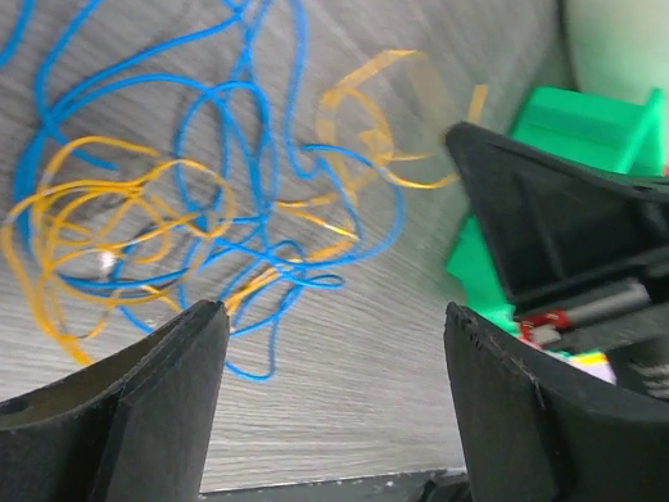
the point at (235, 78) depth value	0.182 m
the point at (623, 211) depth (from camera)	0.189 m
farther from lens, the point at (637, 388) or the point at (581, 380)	the point at (637, 388)
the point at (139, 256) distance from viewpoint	0.182 m
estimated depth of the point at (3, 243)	0.149 m
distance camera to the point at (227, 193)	0.199 m
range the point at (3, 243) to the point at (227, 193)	0.078 m
